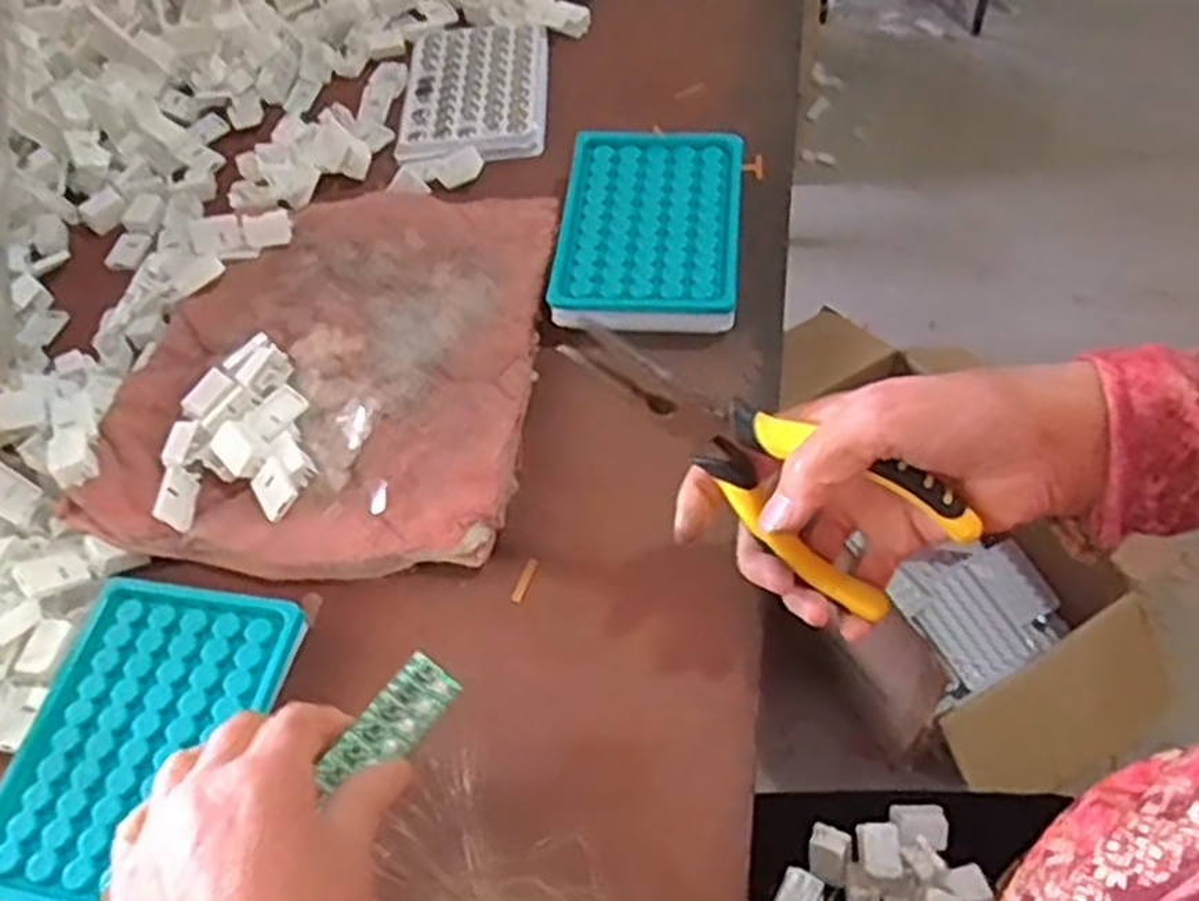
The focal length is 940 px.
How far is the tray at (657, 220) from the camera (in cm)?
52.0
